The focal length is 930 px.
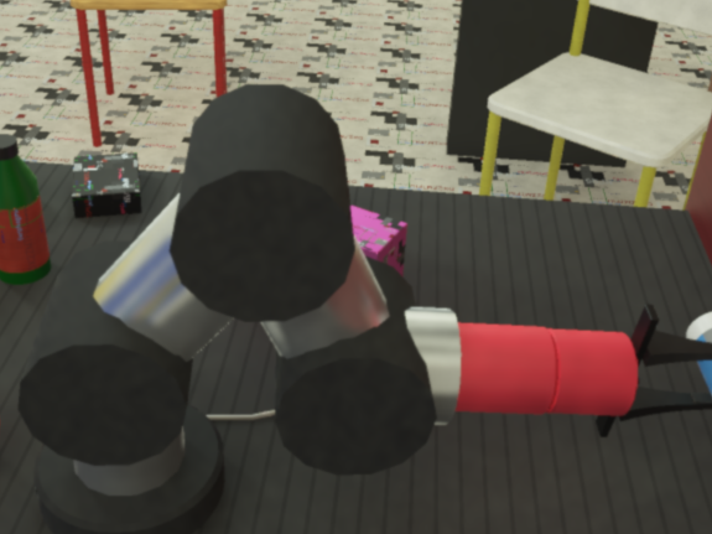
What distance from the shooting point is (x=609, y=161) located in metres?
2.859

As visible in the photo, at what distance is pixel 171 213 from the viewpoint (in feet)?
1.899

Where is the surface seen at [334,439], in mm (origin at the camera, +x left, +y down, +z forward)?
(14, 116, 629)

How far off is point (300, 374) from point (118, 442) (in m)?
0.133

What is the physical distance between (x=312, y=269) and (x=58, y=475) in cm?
28.1

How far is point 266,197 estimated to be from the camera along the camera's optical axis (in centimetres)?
52.0

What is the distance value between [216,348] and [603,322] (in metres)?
0.379

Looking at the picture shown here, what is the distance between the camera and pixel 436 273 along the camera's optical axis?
3.222ft

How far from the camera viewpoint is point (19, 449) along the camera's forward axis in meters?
0.753

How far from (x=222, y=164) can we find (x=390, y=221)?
36.9 cm

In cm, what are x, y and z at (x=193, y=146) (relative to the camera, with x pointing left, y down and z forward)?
(10.1, -7.5, 57.9)

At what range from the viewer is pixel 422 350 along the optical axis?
0.634m

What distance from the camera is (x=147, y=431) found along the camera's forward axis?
0.616 meters

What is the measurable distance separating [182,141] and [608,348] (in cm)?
238.1

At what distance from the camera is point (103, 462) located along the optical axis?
62.9cm

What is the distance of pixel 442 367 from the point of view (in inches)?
24.97

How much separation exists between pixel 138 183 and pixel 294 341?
509 mm

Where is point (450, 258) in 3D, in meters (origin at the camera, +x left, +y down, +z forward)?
(-0.101, -0.009, 1.006)
